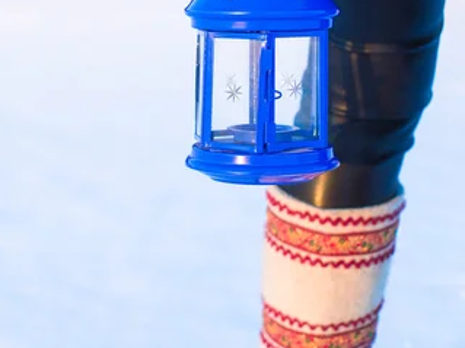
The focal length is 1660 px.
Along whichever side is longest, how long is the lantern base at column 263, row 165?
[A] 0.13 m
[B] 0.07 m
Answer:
[A] 0.13 m
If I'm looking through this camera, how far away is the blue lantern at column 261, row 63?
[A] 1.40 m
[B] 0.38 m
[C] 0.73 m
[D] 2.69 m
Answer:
[A] 1.40 m
